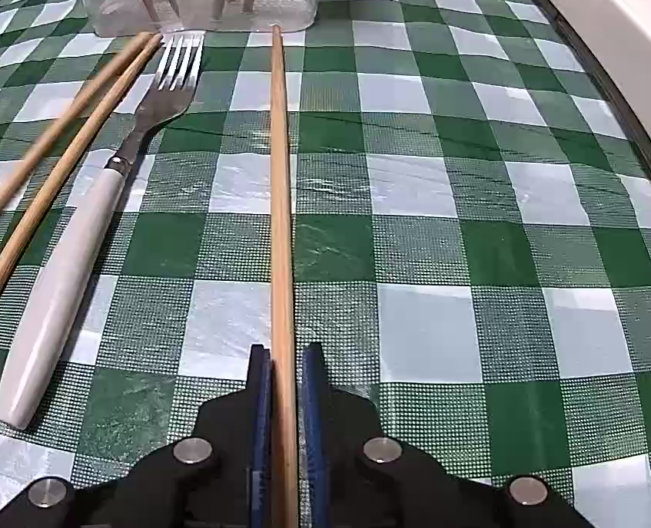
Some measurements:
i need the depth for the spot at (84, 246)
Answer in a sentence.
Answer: The camera sees the spot at (84, 246) at a depth of 14.0 centimetres.
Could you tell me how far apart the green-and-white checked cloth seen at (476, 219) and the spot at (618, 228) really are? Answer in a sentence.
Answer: The actual distance between the green-and-white checked cloth seen at (476, 219) and the spot at (618, 228) is close to 6.4 centimetres.
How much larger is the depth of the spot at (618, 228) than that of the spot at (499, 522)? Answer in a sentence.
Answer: The depth of the spot at (618, 228) minus the depth of the spot at (499, 522) comes out to 9.8 centimetres.
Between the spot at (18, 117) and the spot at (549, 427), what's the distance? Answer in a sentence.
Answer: distance from the spot at (18, 117) to the spot at (549, 427) is roughly 26.1 centimetres
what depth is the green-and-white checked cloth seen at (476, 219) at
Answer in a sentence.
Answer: Measured from the camera, the green-and-white checked cloth seen at (476, 219) is 16.3 centimetres away.
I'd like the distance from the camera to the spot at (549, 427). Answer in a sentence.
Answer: Looking through the camera, the spot at (549, 427) is about 12.1 centimetres away.
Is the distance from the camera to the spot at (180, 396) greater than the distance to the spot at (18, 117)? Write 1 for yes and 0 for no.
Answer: 0
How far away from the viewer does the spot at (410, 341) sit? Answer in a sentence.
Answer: From the look of it, the spot at (410, 341) is 13.6 centimetres from the camera.
